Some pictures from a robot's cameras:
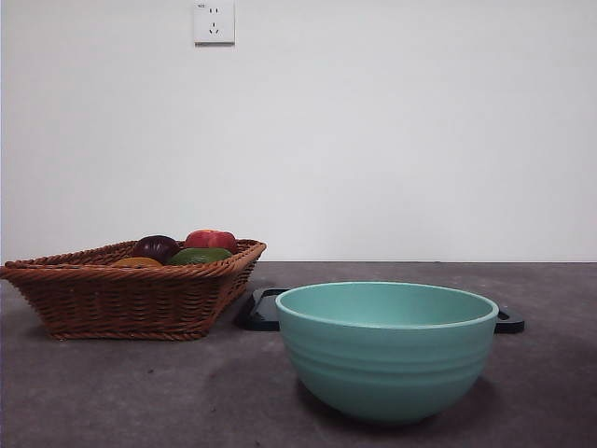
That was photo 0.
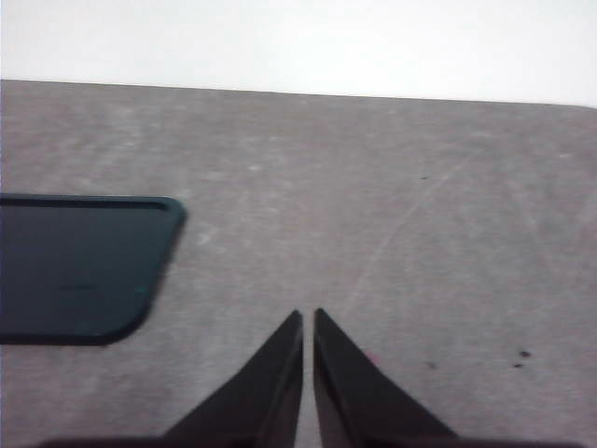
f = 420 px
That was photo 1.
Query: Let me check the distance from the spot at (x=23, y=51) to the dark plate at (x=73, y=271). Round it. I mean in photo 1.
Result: 21 in
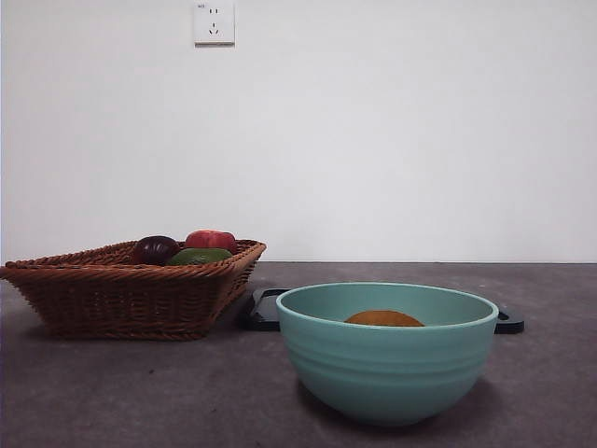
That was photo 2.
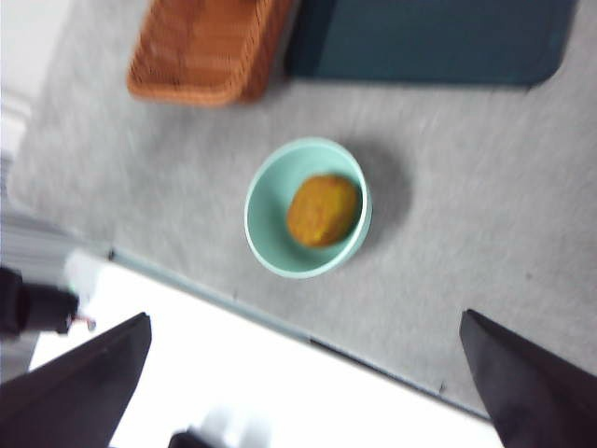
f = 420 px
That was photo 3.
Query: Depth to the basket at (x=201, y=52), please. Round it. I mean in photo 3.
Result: 21 in
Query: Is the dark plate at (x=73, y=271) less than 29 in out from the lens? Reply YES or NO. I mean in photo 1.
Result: YES
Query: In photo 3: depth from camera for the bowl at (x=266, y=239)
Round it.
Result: 15 in
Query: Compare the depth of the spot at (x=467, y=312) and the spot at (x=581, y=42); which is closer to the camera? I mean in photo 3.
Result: the spot at (x=467, y=312)
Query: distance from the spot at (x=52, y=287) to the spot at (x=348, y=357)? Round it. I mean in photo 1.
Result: 10 in
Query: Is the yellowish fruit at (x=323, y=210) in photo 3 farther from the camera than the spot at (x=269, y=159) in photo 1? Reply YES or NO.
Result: NO
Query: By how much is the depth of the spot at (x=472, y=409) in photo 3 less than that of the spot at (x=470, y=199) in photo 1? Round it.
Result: 4 in
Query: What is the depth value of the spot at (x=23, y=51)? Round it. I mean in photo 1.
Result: 25 in
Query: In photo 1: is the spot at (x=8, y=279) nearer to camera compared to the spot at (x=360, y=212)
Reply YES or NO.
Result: YES
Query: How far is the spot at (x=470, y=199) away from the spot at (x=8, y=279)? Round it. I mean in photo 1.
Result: 16 in
